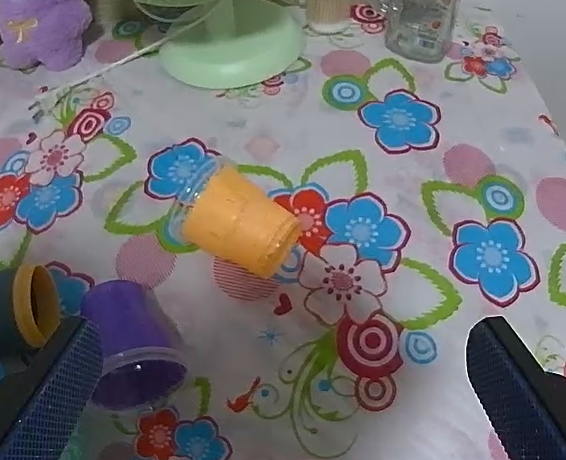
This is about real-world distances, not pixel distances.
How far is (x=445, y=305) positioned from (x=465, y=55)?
331 millimetres

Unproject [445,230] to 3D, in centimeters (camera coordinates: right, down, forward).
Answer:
(13.7, 0.2, 40.4)

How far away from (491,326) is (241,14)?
54.3cm

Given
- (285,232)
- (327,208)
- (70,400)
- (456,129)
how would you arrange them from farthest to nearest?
(456,129)
(327,208)
(285,232)
(70,400)

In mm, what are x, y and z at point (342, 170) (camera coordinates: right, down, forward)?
(54, -53, 445)

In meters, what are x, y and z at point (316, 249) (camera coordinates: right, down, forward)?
(0.027, 0.016, 0.401)

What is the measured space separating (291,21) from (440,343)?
40.3cm

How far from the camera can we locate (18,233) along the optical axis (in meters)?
0.42

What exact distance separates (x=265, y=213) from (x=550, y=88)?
647 mm

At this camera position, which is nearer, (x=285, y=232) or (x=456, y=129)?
(x=285, y=232)

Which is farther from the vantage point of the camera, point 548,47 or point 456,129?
point 548,47

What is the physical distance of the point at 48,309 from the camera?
36.5cm

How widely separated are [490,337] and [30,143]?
51.7cm

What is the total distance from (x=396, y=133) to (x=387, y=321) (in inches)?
7.82

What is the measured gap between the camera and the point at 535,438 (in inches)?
3.14

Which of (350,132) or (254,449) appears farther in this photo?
(350,132)

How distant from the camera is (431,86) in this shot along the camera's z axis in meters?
0.51

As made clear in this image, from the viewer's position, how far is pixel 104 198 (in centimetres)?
44.0

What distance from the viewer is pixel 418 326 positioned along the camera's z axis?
1.174 ft

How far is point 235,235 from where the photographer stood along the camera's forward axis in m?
0.35

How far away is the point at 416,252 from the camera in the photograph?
1.293 feet

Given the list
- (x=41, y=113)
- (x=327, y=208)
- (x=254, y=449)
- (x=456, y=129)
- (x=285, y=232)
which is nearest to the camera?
(x=254, y=449)

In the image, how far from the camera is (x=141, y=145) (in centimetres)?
47.6
